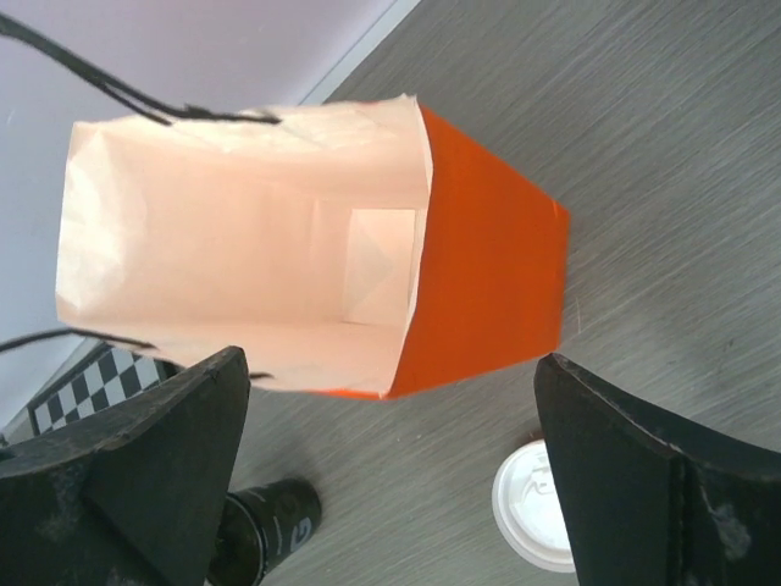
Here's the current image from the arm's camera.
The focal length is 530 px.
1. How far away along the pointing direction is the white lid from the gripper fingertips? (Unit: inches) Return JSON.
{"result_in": 1.9}
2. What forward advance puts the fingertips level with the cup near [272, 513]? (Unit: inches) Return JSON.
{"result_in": 2.9}
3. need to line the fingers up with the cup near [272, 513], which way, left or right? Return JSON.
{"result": "left"}
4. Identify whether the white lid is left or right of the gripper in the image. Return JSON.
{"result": "right"}
